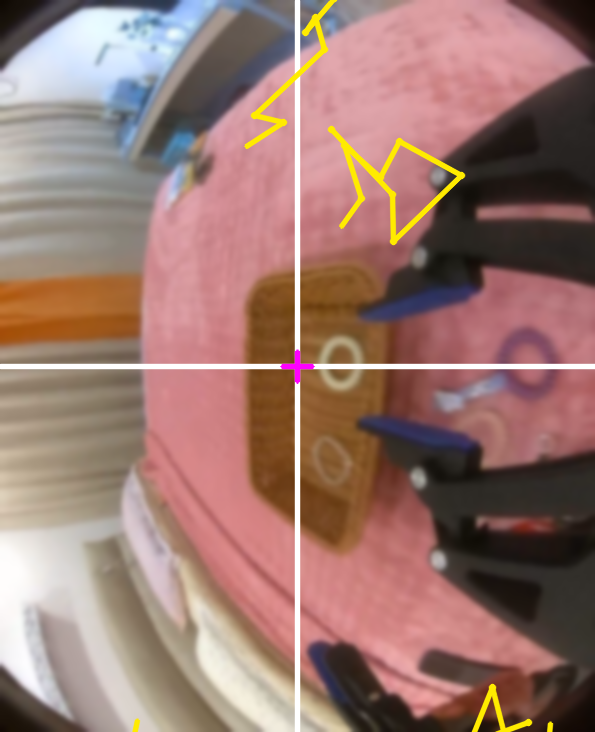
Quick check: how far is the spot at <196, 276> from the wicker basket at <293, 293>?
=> Just about 40.6 centimetres.
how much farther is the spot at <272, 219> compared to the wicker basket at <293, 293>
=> Roughly 7.6 centimetres farther from the camera.
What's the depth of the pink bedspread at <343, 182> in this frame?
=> 27.9 centimetres.
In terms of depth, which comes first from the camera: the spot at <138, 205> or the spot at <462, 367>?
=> That's the spot at <462, 367>.
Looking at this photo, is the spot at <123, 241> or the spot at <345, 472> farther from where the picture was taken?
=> The spot at <123, 241> lies farther out.
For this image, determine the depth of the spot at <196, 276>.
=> Roughly 61.2 centimetres from the viewpoint.
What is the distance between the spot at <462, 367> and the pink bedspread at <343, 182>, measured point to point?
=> Roughly 24.4 centimetres.
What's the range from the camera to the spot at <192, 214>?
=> 64.2 centimetres from the camera.
